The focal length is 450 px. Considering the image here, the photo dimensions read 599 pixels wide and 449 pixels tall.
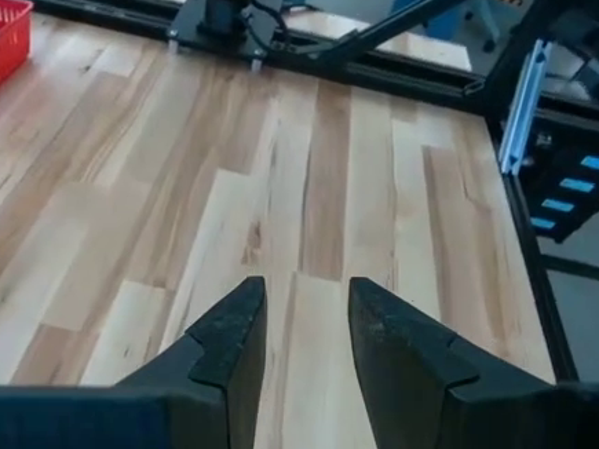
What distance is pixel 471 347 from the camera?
2.86 inches

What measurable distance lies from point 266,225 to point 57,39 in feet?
1.20

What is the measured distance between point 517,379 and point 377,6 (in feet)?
9.66

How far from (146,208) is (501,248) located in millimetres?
349

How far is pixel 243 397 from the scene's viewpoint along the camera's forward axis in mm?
68

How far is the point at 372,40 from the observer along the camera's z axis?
1.783ft

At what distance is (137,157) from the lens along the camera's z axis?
429 millimetres

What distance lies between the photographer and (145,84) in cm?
50.1

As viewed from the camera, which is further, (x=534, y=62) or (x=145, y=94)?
(x=534, y=62)

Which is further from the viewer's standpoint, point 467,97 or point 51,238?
point 467,97

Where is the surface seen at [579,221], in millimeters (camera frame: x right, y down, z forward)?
(439, -5, 727)

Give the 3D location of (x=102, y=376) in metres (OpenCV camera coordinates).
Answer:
(-0.136, 0.105, 0.298)

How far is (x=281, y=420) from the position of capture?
12.11 inches

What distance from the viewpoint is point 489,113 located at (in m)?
0.60

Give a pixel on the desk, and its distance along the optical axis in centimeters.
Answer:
(282, 178), 45.5 centimeters

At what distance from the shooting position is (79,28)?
1.785ft

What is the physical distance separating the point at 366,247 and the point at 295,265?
2.94 inches

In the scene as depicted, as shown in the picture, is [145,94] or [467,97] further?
[467,97]
